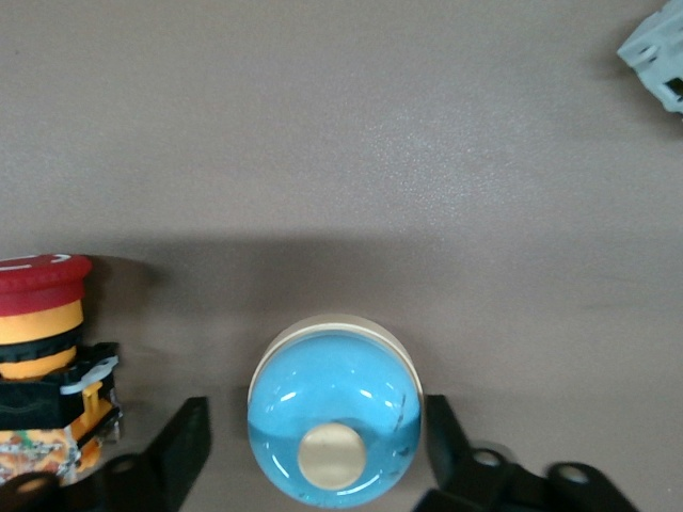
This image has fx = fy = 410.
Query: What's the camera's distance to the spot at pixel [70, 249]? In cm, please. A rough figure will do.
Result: It's 15 cm away.
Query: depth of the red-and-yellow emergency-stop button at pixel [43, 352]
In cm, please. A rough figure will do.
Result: The depth is 13 cm.
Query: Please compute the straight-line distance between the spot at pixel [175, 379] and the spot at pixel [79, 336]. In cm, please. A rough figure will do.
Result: They're about 4 cm apart.
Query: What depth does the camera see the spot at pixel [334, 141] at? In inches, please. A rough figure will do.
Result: The depth is 6 in.
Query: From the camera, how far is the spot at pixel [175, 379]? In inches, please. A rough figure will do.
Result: It's roughly 6 in from the lens.
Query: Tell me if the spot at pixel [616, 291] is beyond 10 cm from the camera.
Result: yep
